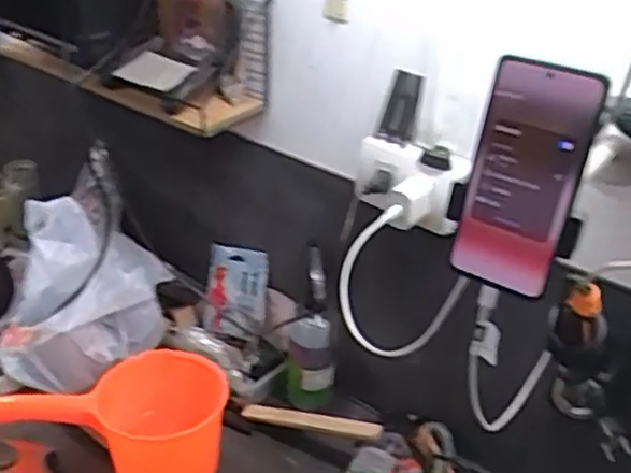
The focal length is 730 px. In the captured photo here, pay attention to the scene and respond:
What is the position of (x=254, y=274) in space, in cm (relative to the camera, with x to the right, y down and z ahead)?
(-8.9, 5.6, 106.4)

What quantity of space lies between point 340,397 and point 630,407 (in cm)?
38.9

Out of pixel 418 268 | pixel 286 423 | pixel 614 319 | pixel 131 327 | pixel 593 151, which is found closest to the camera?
pixel 593 151

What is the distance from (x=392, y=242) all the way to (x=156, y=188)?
47.5cm

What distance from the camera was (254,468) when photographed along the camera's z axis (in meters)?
0.935

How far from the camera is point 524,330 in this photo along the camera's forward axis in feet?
2.135

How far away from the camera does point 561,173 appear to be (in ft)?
1.609

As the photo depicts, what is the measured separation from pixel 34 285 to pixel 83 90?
28.7 cm

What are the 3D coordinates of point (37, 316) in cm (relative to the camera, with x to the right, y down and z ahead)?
(-39.9, 11.5, 103.3)

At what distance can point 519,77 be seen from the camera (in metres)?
0.492

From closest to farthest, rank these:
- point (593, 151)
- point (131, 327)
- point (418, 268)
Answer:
point (593, 151), point (418, 268), point (131, 327)

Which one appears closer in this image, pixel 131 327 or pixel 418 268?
pixel 418 268

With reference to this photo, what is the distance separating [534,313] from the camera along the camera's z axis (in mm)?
645

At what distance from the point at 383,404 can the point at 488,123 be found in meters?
0.566

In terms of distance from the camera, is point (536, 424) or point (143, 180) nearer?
point (536, 424)

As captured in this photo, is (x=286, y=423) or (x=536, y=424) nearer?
(x=536, y=424)

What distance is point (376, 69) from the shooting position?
860 millimetres

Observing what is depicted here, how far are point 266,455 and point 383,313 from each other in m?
0.279

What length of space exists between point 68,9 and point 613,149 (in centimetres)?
68.5

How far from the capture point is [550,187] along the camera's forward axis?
49.4 cm

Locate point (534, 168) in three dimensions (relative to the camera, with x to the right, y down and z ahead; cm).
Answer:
(14.9, -4.6, 50.6)

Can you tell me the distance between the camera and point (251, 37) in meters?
0.945

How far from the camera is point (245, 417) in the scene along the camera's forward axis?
99.9 cm
